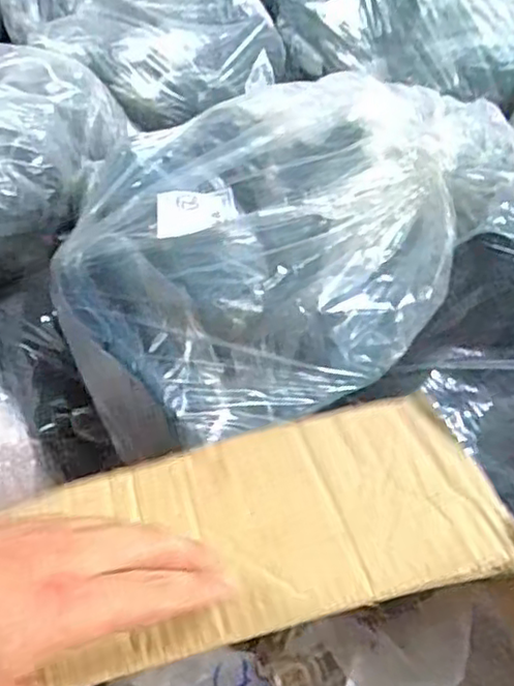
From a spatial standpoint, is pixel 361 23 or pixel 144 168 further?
pixel 361 23

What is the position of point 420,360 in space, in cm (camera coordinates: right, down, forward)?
(15.6, 1.7, 67.2)

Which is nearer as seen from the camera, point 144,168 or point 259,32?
point 144,168

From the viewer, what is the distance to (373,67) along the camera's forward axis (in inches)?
40.05

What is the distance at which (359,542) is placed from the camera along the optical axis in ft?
1.225

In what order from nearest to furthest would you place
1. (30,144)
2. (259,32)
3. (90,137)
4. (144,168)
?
1. (144,168)
2. (30,144)
3. (90,137)
4. (259,32)

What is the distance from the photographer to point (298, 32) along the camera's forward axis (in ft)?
3.606

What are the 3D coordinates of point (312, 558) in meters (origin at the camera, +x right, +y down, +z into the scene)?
(0.029, 0.113, 0.370)

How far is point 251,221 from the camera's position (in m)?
0.622

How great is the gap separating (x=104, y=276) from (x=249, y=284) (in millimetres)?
129

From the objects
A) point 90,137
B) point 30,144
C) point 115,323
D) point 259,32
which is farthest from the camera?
point 259,32

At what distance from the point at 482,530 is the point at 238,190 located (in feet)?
1.347

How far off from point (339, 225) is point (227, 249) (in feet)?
0.339

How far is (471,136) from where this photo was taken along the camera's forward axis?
644 millimetres

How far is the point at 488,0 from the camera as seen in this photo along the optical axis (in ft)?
3.383

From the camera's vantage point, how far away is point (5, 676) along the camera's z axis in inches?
9.68

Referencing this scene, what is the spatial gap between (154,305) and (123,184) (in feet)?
0.463

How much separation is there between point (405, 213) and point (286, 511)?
0.347 meters

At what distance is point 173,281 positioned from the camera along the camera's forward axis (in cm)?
61.1

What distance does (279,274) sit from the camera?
24.25 inches

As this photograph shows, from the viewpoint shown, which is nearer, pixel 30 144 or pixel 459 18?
pixel 30 144

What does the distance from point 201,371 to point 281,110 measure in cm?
27.9

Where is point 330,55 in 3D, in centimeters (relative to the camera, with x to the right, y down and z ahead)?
(11.4, -44.7, 108.1)
